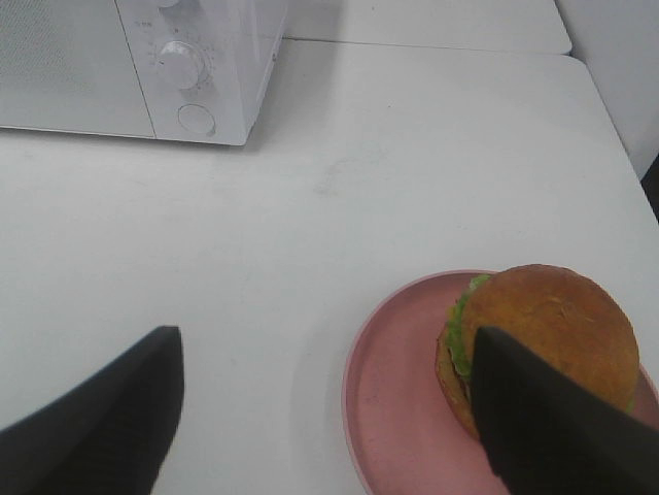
Q: what is distance of pixel (64, 258) to the camera
(in centimeters)
A: It's roughly 44.0 centimeters from the lens.
Q: The burger at pixel (546, 335) or pixel (101, 350), which one's closer?
A: That's the burger at pixel (546, 335).
Q: What's the camera depth reading for pixel (493, 307)? (in centimeters)
A: Close to 27.0 centimeters.
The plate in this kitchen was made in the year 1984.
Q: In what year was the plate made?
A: The plate was made in 1984.
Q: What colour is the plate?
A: The plate is pink.
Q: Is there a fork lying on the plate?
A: No, there is no fork on the plate.
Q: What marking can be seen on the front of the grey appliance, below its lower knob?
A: A circle outline
Q: Find the distance between pixel (517, 354) and the burger at pixel (546, 335). (in centimeters)
A: Estimated: 15.9 centimeters.
